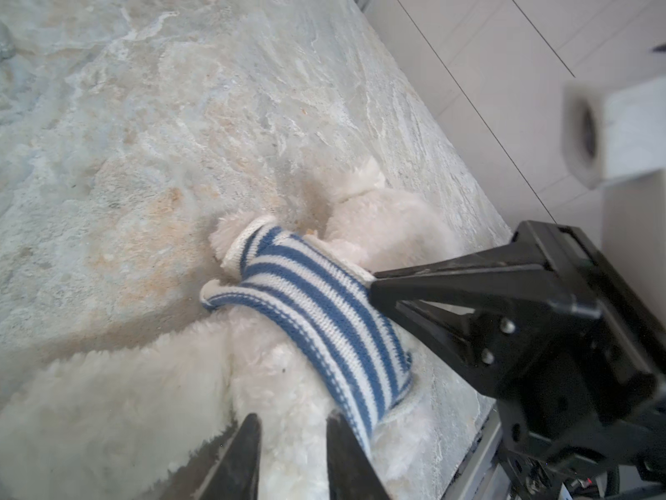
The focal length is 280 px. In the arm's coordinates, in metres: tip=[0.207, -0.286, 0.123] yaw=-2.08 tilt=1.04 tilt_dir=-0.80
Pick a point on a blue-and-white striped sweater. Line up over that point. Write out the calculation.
Blue-and-white striped sweater: pixel (318, 320)
Spot straight below the gripper: (213, 431)
Offset right in the picture ≈ 0.029 m
Offset up in the picture ≈ 0.047 m
Picture right, in the arm's axes = (cos(yaw), sin(yaw)) = (cos(-2.08), sin(-2.08)) = (-0.487, -0.873)
Picture up, in the arm's axes = (-sin(yaw), cos(yaw)) = (0.873, -0.487)
Move = offset right × picture right + offset up × picture up = 0.029 × (-0.487, -0.873) + 0.047 × (0.873, -0.487) = (0.027, -0.048) m
Goal = tip + move = (0.207, -0.286) + (0.027, -0.048) = (0.234, -0.334) m
Distance to move = √(0.027² + (-0.048)²) = 0.055 m
Lined up to begin with (within 0.02 m)? 0.055 ≥ 0.02, so no
